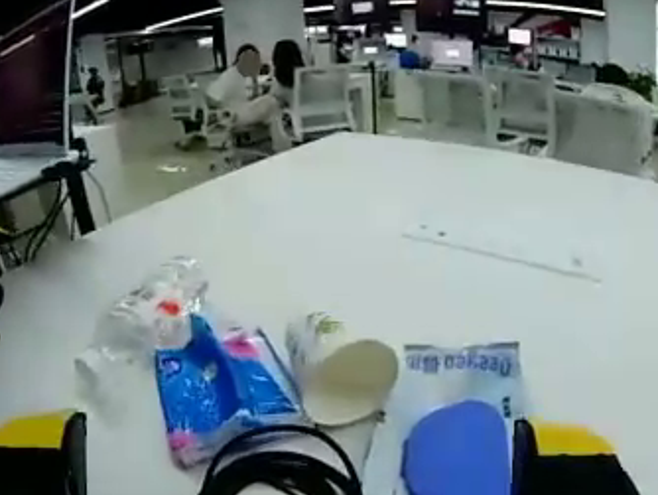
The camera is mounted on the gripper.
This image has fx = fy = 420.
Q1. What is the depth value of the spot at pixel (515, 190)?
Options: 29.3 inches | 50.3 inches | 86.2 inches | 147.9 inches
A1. 29.3 inches

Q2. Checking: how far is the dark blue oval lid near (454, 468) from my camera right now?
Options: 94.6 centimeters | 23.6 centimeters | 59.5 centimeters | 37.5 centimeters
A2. 23.6 centimeters

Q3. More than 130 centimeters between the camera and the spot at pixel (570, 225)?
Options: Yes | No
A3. No

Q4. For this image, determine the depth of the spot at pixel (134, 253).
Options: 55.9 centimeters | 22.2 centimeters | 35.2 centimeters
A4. 55.9 centimeters

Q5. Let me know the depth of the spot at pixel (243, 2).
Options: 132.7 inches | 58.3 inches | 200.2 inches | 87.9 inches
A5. 200.2 inches

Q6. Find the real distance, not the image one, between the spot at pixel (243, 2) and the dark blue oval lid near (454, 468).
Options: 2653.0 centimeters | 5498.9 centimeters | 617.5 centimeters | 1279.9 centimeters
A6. 617.5 centimeters

